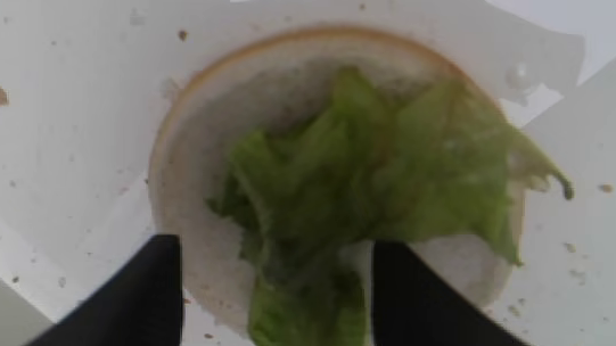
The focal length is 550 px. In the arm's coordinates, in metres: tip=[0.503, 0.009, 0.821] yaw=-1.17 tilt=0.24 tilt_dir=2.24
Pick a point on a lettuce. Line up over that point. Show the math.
Lettuce: at (368, 202)
Going straight down, the gripper lands at: (277, 279)
Offset right in the image ≈ 0.018 m
Offset up in the image ≈ 0.020 m
Image right, in the arm's axes = (cos(yaw), sin(yaw)) = (cos(-1.17), sin(-1.17)) = (0.390, -0.921)
Image up, in the arm's axes = (-sin(yaw), cos(yaw)) = (0.921, 0.390)
Move = offset right · image right + offset up · image up = 0.018 · (0.390, -0.921) + 0.020 · (0.921, 0.390) = (0.025, -0.009) m
Goal = tip + move = (0.503, 0.009) + (0.025, -0.009) = (0.528, 0.000) m
Distance to move = √(0.025² + (-0.009)²) = 0.027 m
Lined up before moving (within 0.02 m)? 0.027 ≥ 0.02, so no
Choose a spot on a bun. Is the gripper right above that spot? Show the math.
Bun: at (197, 165)
Going straight down, the gripper lands at: (277, 279)
Offset right in the image ≈ -0.027 m
Offset up in the image ≈ 0.011 m
Image right, in the arm's axes = (cos(yaw), sin(yaw)) = (cos(-1.17), sin(-1.17)) = (0.390, -0.921)
Image up, in the arm's axes = (-sin(yaw), cos(yaw)) = (0.921, 0.390)
Move = offset right · image right + offset up · image up = -0.027 · (0.390, -0.921) + 0.011 · (0.921, 0.390) = (0.000, 0.029) m
Goal = tip + move = (0.503, 0.009) + (0.000, 0.029) = (0.503, 0.038) m
Distance to move = √(0.000² + 0.029²) = 0.029 m
Lined up (within 0.02 m)? 0.029 ≥ 0.02, so no
